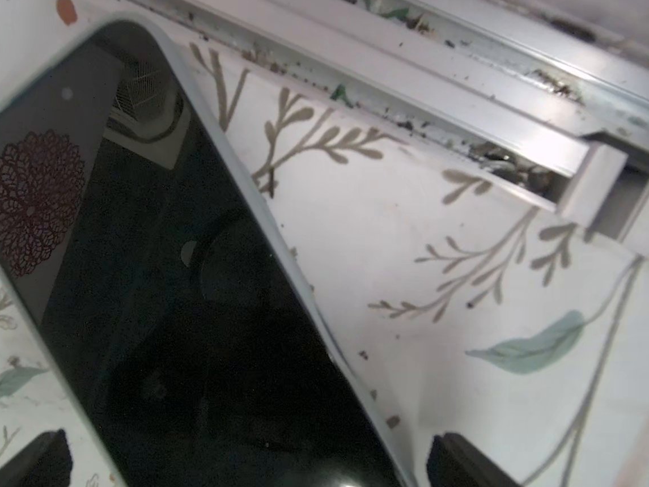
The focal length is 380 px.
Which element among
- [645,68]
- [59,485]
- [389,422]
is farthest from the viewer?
[645,68]

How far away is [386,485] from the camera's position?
0.338 feet

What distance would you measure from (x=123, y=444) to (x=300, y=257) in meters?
0.071

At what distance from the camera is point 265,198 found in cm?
10.5

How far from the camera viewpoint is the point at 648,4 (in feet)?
0.446

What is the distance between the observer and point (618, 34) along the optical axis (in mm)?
149

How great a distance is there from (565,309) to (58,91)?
14.2cm

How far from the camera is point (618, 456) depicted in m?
0.115

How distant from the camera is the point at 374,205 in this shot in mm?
107

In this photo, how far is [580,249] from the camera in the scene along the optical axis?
109 mm

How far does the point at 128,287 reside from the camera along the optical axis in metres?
0.096

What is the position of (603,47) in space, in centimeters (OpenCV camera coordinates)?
(9.3, -6.3, 15.0)

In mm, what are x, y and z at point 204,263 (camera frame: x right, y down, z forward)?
(-32, 5, 96)

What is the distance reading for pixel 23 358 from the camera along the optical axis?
0.107m

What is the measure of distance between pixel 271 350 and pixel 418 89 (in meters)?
0.084

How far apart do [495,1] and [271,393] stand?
0.476 feet

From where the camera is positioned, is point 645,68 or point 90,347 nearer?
point 90,347

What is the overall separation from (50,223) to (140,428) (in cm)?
6.0

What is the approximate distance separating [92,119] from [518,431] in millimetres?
138

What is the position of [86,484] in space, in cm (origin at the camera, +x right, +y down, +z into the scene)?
(-7.7, 7.3, 11.2)

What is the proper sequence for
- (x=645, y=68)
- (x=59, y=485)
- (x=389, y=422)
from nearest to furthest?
(x=59, y=485) → (x=389, y=422) → (x=645, y=68)

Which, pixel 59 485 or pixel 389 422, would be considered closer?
pixel 59 485
